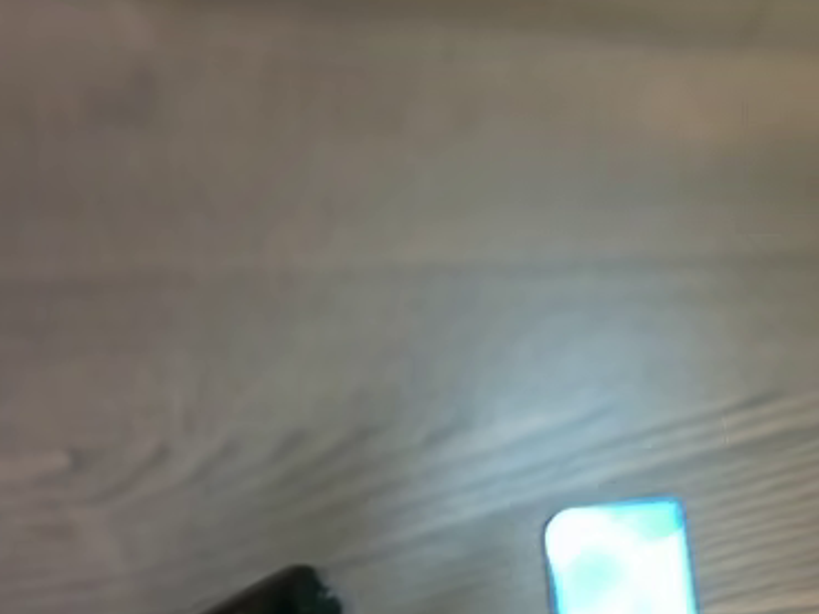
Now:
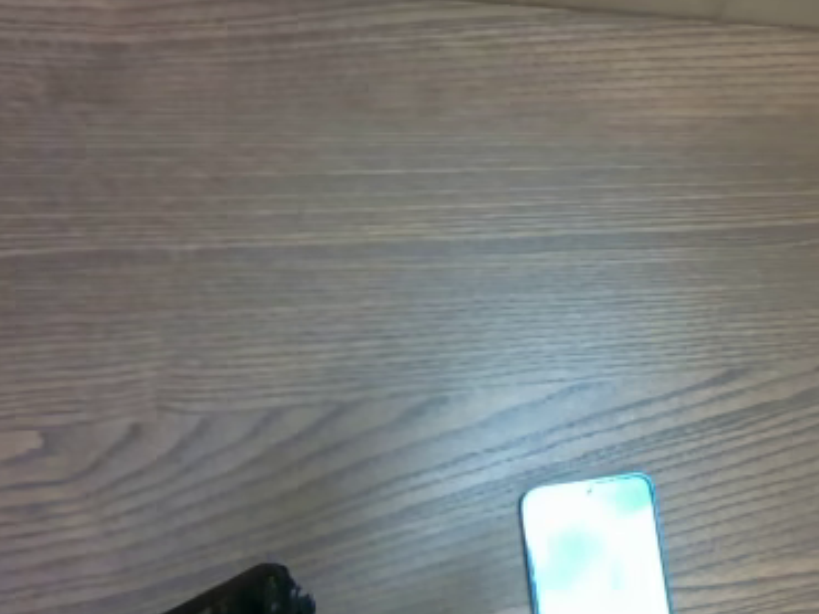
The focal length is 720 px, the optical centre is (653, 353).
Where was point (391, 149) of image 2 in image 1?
[420, 169]
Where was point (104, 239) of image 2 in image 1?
[136, 258]
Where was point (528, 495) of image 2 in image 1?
[554, 520]
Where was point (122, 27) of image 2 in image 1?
[159, 48]
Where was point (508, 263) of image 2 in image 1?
[535, 285]
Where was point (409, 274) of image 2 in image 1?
[436, 295]
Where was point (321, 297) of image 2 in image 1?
[348, 317]
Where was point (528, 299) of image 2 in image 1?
[555, 321]
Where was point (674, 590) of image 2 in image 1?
out of view
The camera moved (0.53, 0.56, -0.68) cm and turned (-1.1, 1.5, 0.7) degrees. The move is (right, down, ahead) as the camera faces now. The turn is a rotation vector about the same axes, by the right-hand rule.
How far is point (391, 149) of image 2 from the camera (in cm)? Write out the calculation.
In image 1: (420, 169)
Lens distortion: small
Without the rotation = (420, 169) rotated by (1.1, -1.5, -0.7) degrees = (395, 156)
Disparity in y = 156 - 149 = 7 px, too small to triangulate
Estimated depth ≈ 42.4 cm
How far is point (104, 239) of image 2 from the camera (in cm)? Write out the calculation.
In image 1: (136, 258)
Lens distortion: small
Without the rotation = (136, 258) rotated by (1.1, -1.5, -0.7) degrees = (104, 248)
Disparity in y = 248 - 239 = 9 px, too small to triangulate
Estimated depth ≈ 36.6 cm
